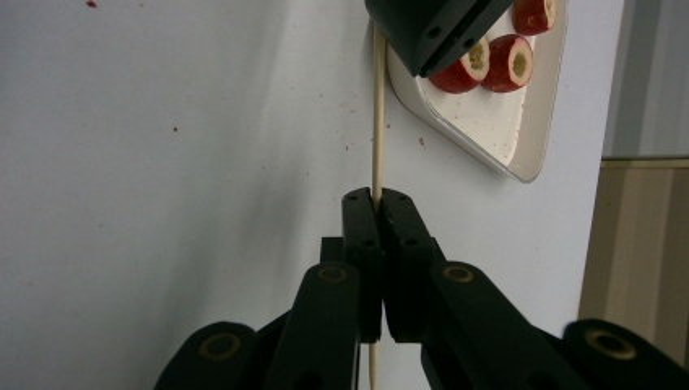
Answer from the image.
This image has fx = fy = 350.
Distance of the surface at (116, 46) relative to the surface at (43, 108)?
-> 2 centimetres
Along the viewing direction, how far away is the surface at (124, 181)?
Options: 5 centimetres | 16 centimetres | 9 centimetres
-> 9 centimetres
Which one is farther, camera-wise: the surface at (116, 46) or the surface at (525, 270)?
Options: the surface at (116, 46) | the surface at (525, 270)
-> the surface at (525, 270)
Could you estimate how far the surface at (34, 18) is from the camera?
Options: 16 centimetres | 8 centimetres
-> 8 centimetres
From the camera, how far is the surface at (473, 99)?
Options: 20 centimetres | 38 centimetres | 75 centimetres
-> 20 centimetres
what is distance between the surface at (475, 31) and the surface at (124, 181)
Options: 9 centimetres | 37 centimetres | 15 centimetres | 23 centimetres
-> 9 centimetres
